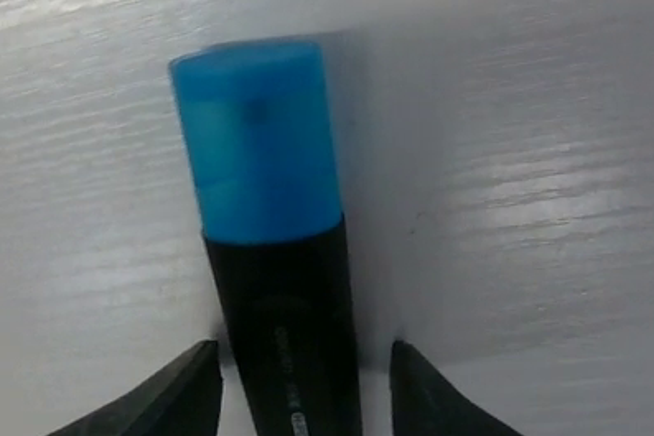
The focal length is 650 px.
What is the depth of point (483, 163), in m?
0.125
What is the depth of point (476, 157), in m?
0.124
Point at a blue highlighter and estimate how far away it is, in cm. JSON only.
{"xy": [252, 99], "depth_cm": 10.6}
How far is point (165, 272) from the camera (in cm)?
14.1
